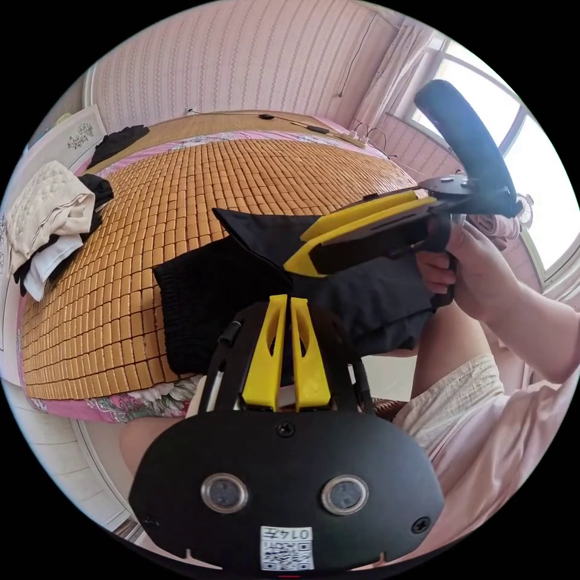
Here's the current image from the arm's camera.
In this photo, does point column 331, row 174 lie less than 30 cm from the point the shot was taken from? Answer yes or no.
No
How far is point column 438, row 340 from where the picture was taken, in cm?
30.1 cm
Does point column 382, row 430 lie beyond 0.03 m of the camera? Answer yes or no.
Yes
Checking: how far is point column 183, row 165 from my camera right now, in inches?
16.1 in
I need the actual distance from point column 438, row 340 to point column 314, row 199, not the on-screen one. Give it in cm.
49.0 cm
